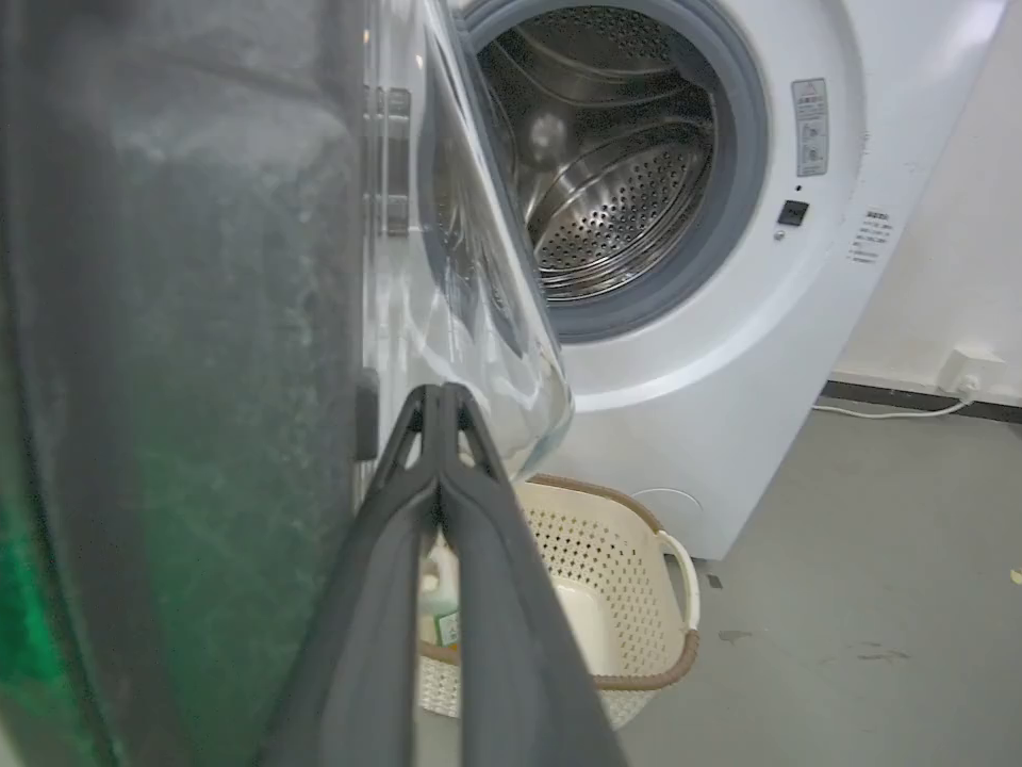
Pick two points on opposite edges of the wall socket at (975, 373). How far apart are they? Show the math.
Actual span ≈ 11.9 cm
Opposite edges: (942, 365), (998, 380)
Apparent span = √((998 − 942)² + (380 − 365)²) = 58 px
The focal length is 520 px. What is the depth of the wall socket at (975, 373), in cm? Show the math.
Depth = focal length × actual span ÷ apparent span = 520 × 11.9 ÷ 58 = 106.7 cm
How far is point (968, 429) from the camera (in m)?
1.088
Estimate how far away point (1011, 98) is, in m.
0.819
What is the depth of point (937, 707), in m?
0.585
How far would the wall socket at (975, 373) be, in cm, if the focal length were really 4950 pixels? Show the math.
Depth = focal length × actual span ÷ apparent span = 4950 × 11.9 ÷ 58 = 1015.6 cm
